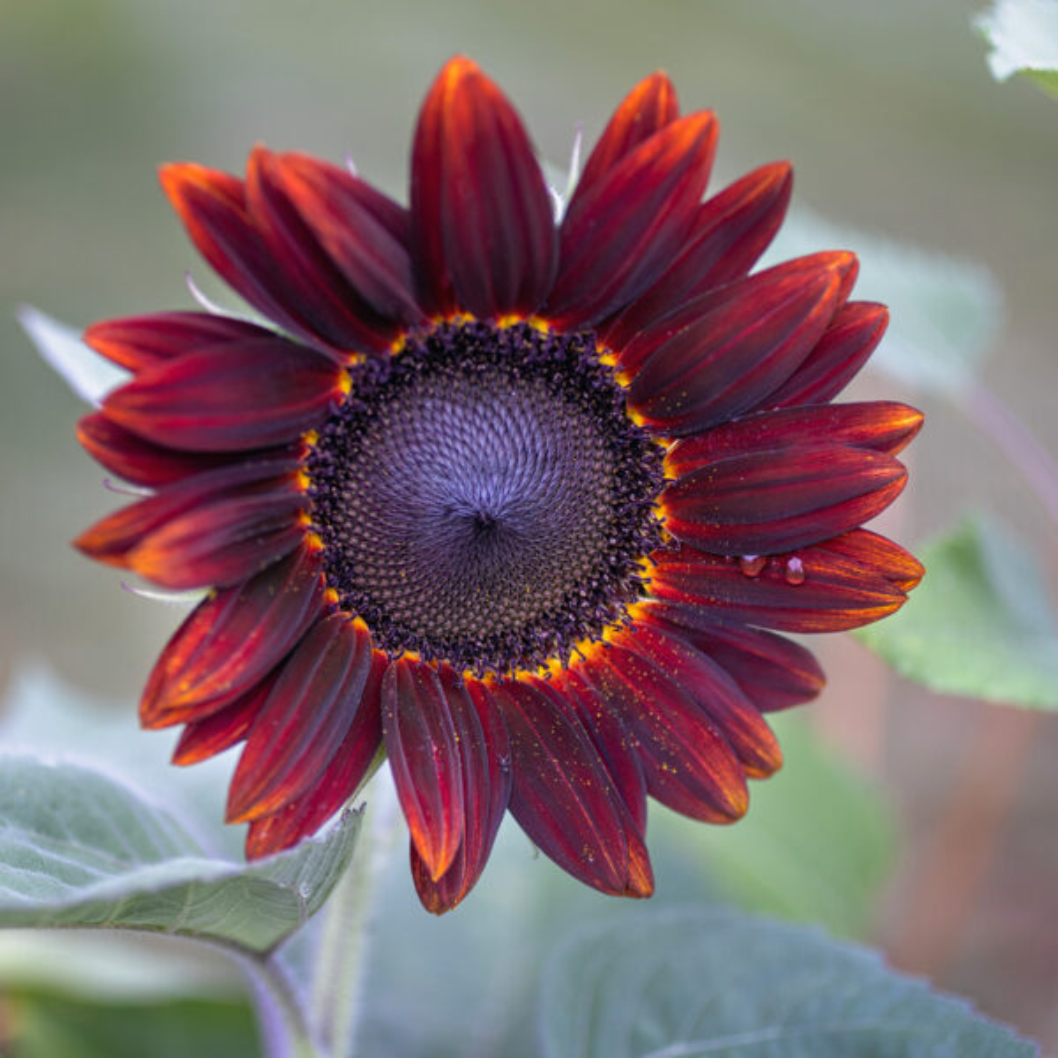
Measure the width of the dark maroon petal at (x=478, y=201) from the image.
about 1.9 centimeters
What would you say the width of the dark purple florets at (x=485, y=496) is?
about 5.5 centimeters
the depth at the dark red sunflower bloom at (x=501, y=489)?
about 29.9 centimeters
